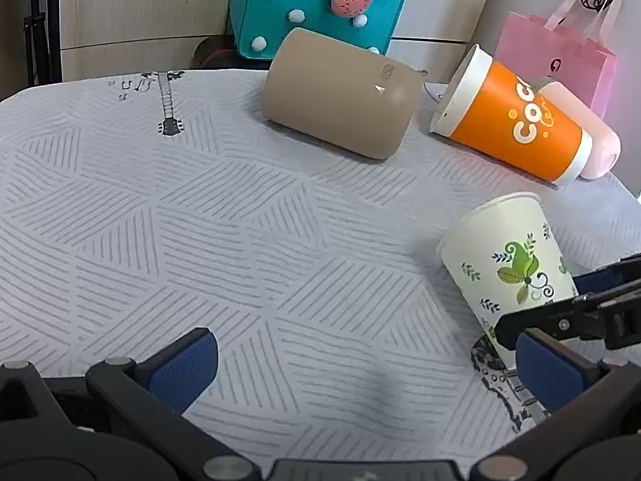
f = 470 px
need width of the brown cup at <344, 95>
7.1 centimetres wide.

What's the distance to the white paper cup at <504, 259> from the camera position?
That's 22.5 centimetres.

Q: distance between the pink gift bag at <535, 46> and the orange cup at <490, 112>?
I get 72.9 centimetres.

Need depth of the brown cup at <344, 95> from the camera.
I'd estimate 31.1 centimetres.

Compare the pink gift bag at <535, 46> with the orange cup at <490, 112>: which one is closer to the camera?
The nearer one is the orange cup.

